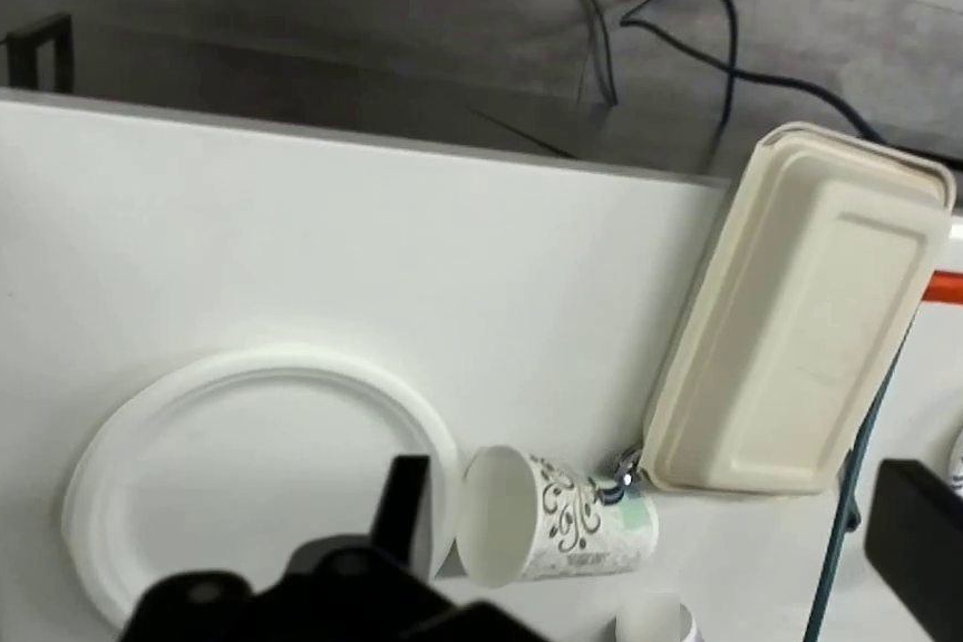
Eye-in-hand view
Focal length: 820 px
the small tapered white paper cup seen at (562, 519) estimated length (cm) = 13.0
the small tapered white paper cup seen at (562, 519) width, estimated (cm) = 6.9
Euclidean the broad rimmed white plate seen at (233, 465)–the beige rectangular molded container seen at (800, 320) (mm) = 338
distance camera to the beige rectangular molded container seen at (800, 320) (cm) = 47.2
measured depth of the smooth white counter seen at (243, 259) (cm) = 42.2
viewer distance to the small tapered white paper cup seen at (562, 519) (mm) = 482
